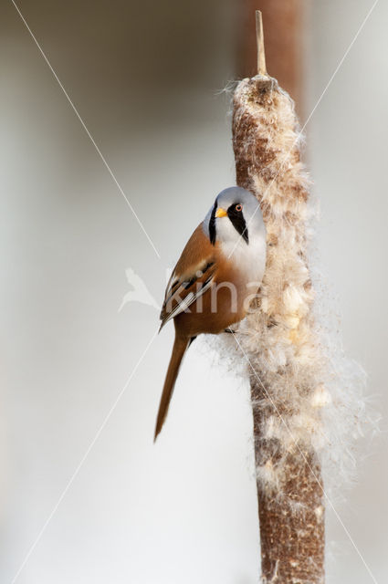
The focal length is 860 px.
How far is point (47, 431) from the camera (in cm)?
67.7
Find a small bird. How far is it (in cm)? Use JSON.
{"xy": [213, 277], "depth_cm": 48.9}
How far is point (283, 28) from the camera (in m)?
0.56
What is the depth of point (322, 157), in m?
0.56
